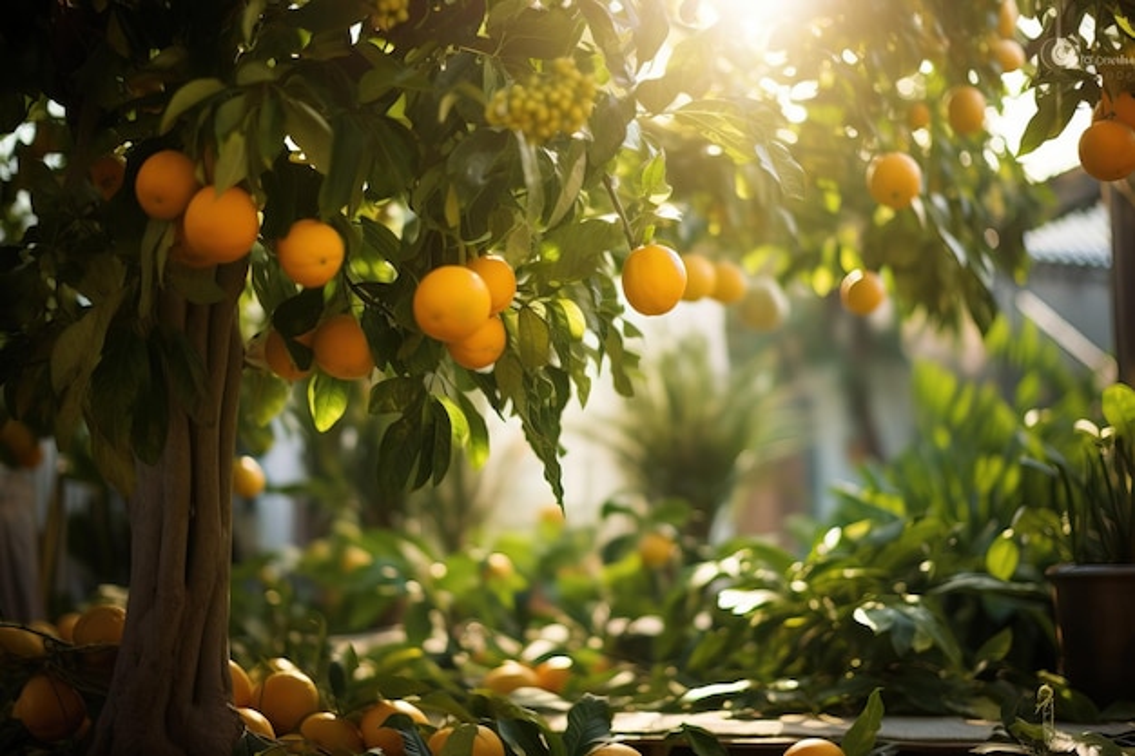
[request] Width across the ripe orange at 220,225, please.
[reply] The ripe orange at 220,225 measures 7 cm across.
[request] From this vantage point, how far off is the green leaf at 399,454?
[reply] The green leaf at 399,454 has a depth from the camera of 193 cm.
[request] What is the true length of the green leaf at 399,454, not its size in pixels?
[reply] The true length of the green leaf at 399,454, not its pixel size, is 9 cm.
